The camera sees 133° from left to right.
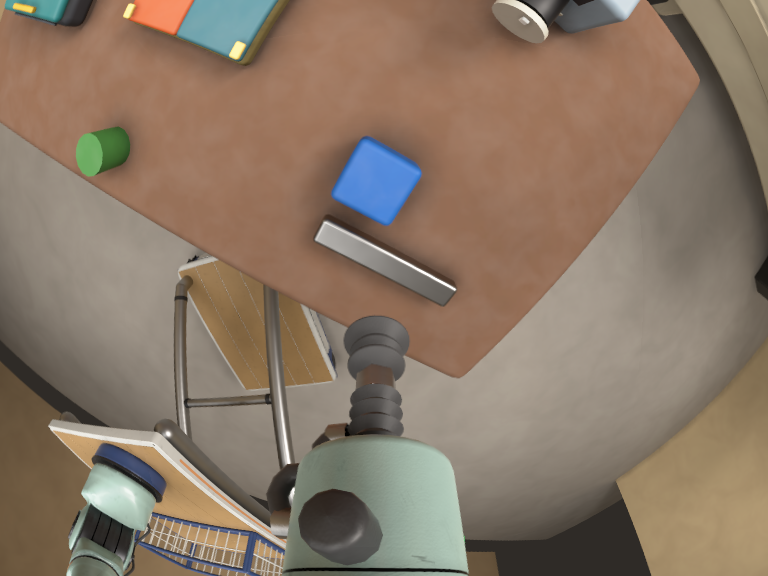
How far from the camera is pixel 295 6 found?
26.8 cm

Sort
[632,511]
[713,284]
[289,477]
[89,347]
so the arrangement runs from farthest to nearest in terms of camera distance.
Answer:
[632,511], [89,347], [713,284], [289,477]

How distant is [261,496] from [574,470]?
299.5 cm

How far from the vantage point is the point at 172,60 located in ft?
0.937

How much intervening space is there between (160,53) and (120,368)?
2.243m

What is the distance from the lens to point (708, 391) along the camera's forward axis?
2035 mm

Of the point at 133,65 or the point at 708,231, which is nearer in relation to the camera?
the point at 133,65

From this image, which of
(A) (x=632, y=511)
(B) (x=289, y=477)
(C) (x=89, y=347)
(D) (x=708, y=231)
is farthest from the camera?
(A) (x=632, y=511)

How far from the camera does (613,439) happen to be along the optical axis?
2205 millimetres

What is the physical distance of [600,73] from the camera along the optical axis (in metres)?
0.297

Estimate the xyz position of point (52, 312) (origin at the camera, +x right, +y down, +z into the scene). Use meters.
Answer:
(-2.322, 0.172, 1.473)

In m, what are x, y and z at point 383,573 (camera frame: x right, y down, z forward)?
(0.000, 0.047, 0.040)

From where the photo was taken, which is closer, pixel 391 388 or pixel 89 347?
pixel 391 388

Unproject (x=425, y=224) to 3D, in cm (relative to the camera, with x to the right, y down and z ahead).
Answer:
(5.3, -8.1, 41.1)

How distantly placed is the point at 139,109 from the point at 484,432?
89.15 inches

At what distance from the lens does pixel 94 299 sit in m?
1.416

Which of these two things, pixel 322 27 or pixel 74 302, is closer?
pixel 322 27

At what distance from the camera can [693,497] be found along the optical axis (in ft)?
5.881

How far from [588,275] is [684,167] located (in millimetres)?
782

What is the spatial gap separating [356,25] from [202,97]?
0.669ft

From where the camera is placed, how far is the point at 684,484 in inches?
77.71

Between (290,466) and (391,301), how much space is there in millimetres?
394

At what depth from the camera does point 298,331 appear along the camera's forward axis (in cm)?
133.1
